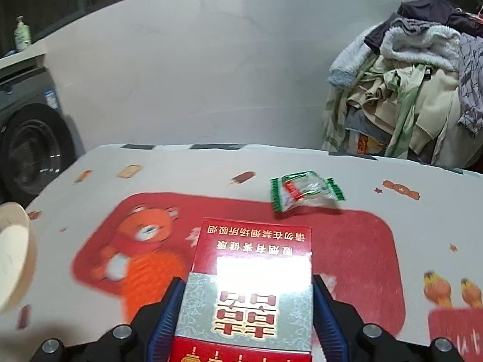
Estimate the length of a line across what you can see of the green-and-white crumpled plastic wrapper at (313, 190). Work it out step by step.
Physical span ≈ 8.8 cm
Endpoints: (270, 194), (339, 188)
Span in pixels = √((339 - 270)² + (194 - 188)²) = 69 px
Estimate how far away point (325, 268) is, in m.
0.241
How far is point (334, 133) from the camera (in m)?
0.940
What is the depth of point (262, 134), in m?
1.097
